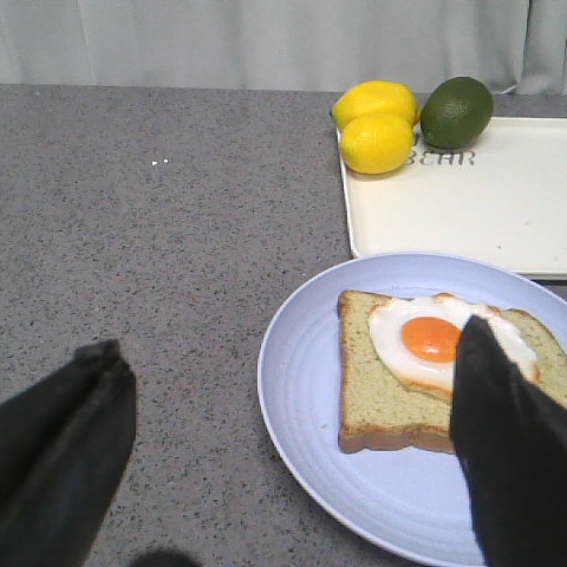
Operator: If the lemon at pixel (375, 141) were pushed a little toward the right edge of the frame, would it get farther from the centre?
Robot: yes
Operator: To get the tray at pixel (551, 197) centred in the shot as soon as possible, should the camera turn left or right?
Robot: right
Operator: Stitching this image onto the right end of a panorama, would the lemon sit nearer the stitch line than the far edge?
Robot: no
